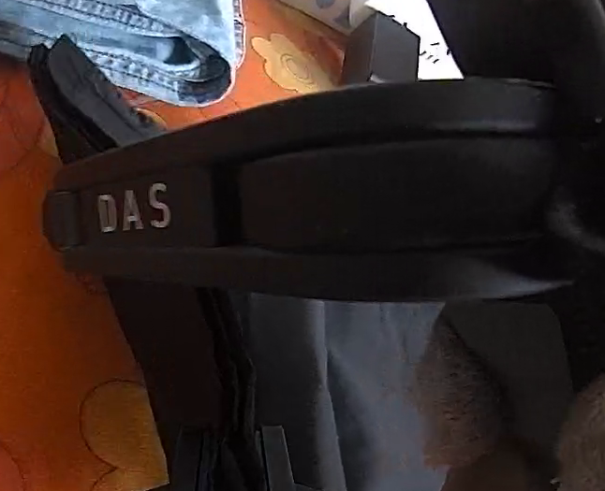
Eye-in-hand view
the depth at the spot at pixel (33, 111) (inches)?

approximately 7.9 in

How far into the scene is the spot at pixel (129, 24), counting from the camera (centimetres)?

approximately 21.7 cm

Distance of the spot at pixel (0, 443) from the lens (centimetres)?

approximately 13.3 cm

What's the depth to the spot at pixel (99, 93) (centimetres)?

approximately 15.2 cm

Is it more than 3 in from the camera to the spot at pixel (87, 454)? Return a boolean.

true

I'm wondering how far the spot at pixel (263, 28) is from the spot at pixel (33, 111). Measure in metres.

approximately 0.191 m

